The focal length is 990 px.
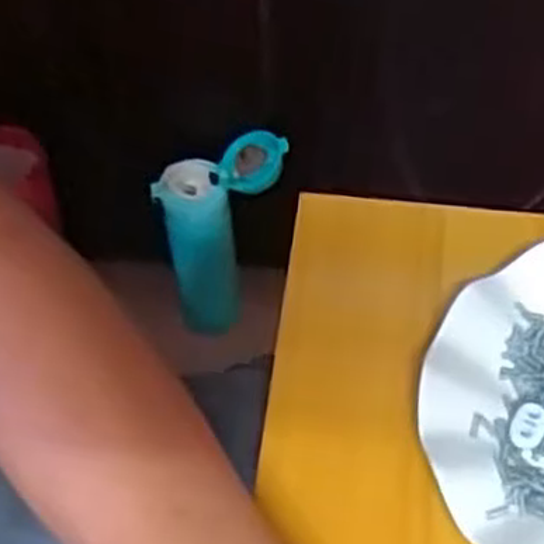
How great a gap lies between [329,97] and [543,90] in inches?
7.66

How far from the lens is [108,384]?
0.367 meters

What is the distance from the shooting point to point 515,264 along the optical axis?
1.484ft

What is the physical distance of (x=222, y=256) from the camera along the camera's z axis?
3.161 feet

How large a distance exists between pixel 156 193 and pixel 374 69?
224mm

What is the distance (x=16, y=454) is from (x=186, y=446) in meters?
0.062

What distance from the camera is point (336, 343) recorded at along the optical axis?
0.442 metres

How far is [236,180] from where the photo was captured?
0.897 metres

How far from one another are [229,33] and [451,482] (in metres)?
0.581

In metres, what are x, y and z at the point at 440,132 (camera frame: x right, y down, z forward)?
(0.161, -0.132, 0.955)

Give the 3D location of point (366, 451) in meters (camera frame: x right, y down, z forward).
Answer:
(0.040, 0.077, 0.416)

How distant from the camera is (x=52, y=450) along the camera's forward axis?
35.9 cm

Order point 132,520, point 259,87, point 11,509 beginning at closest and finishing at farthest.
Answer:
point 132,520 → point 11,509 → point 259,87

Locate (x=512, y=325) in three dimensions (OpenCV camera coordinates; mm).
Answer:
(109, 24, 444)

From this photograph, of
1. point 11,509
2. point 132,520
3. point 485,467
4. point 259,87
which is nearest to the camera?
point 132,520

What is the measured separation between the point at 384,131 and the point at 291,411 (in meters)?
0.568

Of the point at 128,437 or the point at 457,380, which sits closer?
the point at 128,437

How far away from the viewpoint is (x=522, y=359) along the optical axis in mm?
437

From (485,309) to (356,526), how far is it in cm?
11.5

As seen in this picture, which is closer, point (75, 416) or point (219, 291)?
point (75, 416)

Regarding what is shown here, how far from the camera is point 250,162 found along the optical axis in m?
0.887

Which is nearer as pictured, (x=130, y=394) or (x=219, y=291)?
(x=130, y=394)

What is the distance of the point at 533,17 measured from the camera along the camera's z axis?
83.8 cm
